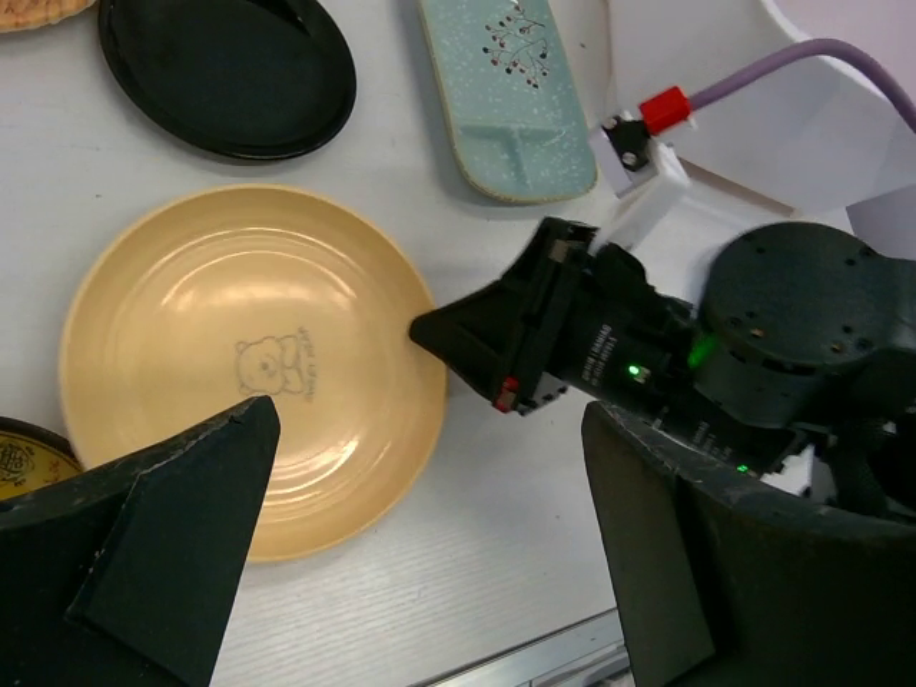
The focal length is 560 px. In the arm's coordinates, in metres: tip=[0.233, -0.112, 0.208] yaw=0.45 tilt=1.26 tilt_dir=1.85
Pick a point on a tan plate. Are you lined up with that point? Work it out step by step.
Tan plate: at (244, 292)
Where the gripper would land, going straight down: (273, 477)
Error right in the image ≈ -0.030 m
Error up in the image ≈ 0.101 m
Image right, in the arm's axes = (cos(yaw), sin(yaw)) = (cos(0.45), sin(0.45)) = (0.900, 0.435)
Image up, in the arm's axes = (-sin(yaw), cos(yaw)) = (-0.435, 0.900)
Move = error right × image right + error up × image up = -0.030 × (0.900, 0.435) + 0.101 × (-0.435, 0.900) = (-0.071, 0.078) m
Target = tip + move = (0.233, -0.112) + (-0.071, 0.078) = (0.162, -0.034) m
Distance to move = √((-0.071)² + 0.078²) = 0.105 m
Lined up (within 0.02 m)? 0.105 ≥ 0.02, so no
